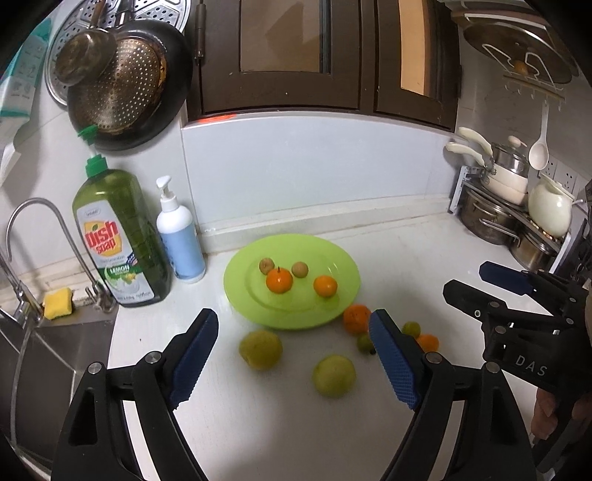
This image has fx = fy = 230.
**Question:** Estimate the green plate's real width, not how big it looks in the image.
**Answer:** 21.7 centimeters

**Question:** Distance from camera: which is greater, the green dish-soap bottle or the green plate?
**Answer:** the green plate

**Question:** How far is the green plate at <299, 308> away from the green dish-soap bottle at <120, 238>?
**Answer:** 27.5 centimeters

